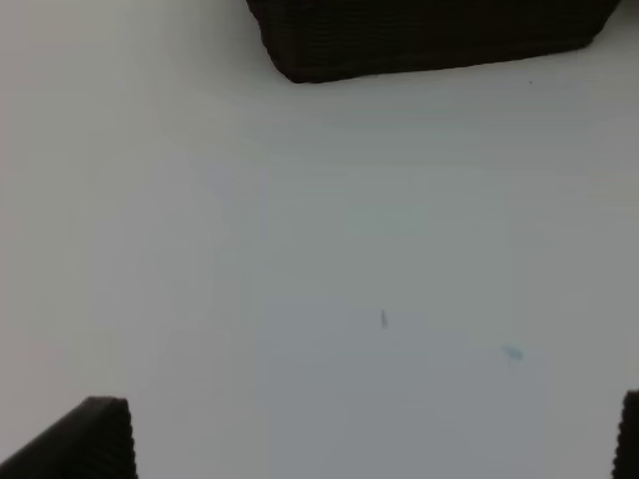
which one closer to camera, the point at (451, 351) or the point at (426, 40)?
The point at (451, 351) is nearer the lens.
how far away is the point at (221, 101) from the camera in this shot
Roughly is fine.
507 mm from the camera.
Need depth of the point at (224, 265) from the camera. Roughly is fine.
I'd say 424 mm.
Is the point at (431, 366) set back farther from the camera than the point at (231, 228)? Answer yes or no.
no
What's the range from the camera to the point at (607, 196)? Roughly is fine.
The depth is 449 mm.
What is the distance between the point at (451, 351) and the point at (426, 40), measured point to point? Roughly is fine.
Looks like 212 mm.
